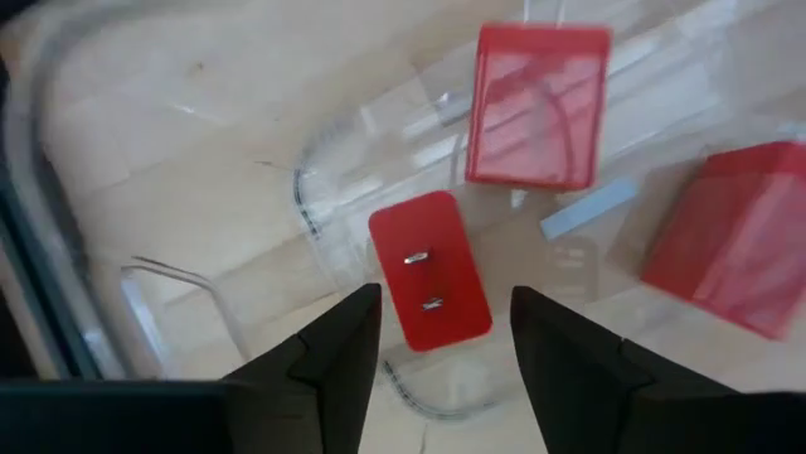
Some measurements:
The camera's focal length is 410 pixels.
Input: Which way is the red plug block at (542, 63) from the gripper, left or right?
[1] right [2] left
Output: 1
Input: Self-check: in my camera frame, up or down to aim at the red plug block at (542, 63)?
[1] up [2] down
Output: 1
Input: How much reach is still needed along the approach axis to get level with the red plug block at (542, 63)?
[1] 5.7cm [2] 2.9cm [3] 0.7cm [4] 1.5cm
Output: 1
